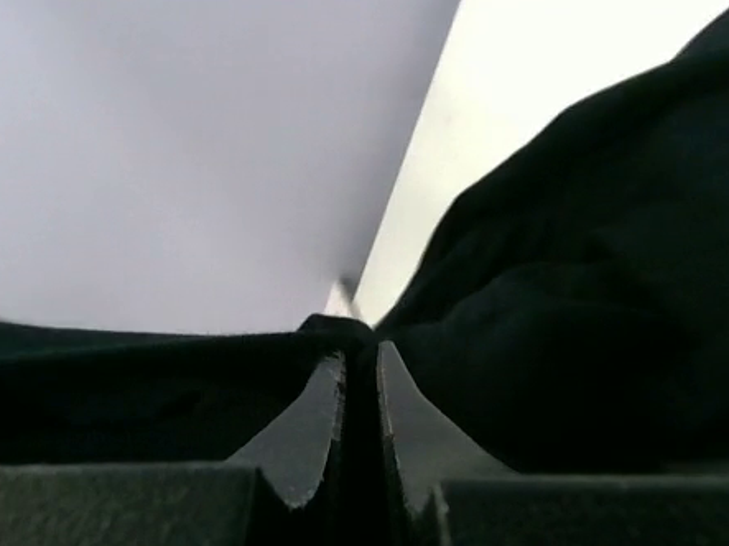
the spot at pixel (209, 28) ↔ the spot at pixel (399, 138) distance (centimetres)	22.6
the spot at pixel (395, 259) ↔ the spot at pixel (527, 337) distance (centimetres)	40.5
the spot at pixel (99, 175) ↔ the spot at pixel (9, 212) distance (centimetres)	10.0
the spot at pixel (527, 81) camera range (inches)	18.1
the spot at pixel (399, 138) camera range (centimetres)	71.4
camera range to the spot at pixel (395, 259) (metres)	0.627
